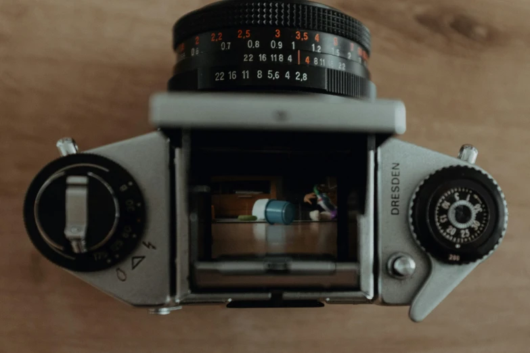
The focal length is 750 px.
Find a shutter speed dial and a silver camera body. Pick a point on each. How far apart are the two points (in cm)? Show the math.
Shutter speed dial: at (84, 213), depth ~ 19.8 cm
Silver camera body: at (273, 275), depth ~ 20.2 cm
Offset across the image ~ 5.3 cm
Depth offset = 20.2 - 19.8 = 0.4 cm
Straight-line distance = sqrt(offset across the image**2 + depth offset**2) = sqrt(5.3**2 + 0.4**2) = 5.3 cm
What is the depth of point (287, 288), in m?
0.20
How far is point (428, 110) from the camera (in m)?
0.28
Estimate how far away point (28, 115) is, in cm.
26.7
